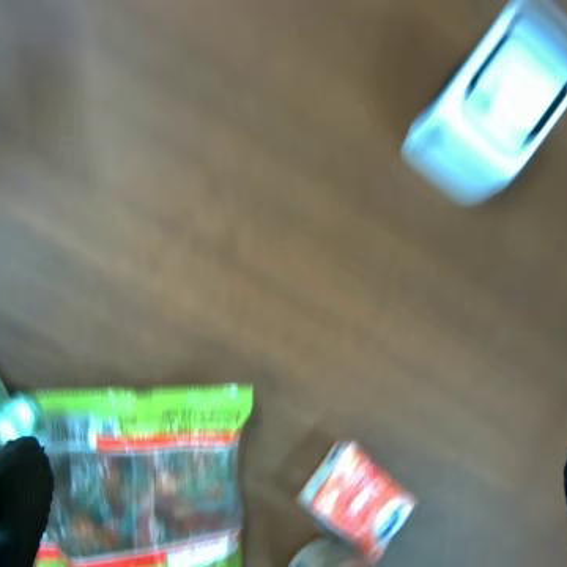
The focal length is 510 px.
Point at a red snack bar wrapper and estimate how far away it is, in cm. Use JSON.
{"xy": [353, 496], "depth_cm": 36.6}
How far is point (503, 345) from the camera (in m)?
0.458
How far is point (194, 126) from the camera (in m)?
0.388
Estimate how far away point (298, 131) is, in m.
0.417
